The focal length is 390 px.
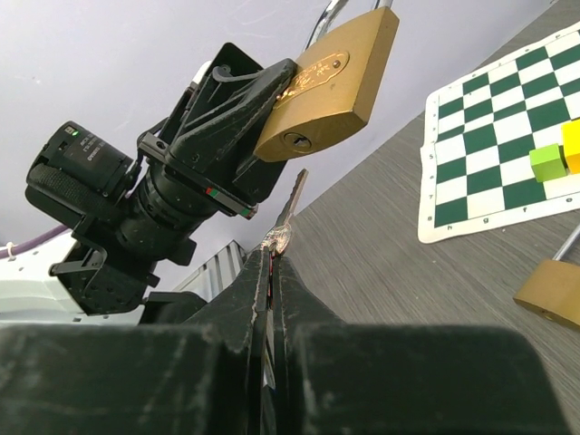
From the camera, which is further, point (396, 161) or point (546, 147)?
point (396, 161)

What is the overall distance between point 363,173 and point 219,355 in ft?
1.96

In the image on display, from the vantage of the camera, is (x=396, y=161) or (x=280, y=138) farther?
(x=396, y=161)

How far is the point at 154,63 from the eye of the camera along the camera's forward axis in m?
0.58

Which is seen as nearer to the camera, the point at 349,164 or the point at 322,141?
the point at 322,141

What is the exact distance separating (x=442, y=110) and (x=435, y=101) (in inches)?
1.38

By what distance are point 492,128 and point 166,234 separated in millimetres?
426

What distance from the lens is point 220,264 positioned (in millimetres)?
712

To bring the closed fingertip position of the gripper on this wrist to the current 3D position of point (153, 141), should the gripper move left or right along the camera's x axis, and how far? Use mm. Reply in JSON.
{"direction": "left", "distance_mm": 70}

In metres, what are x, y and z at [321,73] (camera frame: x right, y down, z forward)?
(0.013, -0.058, 0.159)

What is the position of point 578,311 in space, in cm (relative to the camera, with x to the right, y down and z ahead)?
(21.0, 6.8, 28.9)

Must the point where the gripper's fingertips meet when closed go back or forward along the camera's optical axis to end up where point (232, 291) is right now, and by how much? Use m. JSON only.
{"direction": "back", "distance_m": 0.047}

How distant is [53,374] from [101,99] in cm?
64.7

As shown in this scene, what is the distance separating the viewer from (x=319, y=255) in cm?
55.2

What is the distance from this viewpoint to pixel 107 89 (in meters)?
0.58

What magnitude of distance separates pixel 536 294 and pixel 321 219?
0.34 m

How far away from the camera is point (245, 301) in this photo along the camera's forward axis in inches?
3.73

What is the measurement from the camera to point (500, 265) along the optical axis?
1.209 feet

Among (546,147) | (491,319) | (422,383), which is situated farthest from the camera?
(546,147)

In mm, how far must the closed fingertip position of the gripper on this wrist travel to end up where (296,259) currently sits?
432

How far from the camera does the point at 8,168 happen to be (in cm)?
59.7

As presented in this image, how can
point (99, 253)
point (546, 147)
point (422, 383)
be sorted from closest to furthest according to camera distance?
point (422, 383) < point (99, 253) < point (546, 147)

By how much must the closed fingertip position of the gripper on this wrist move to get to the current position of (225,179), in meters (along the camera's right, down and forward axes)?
(-0.030, -0.039, 0.076)

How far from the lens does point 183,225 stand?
0.929ft

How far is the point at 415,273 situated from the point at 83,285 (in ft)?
1.06

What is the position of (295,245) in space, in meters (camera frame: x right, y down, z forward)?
(0.009, 0.043, 0.606)

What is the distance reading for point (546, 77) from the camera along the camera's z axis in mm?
501
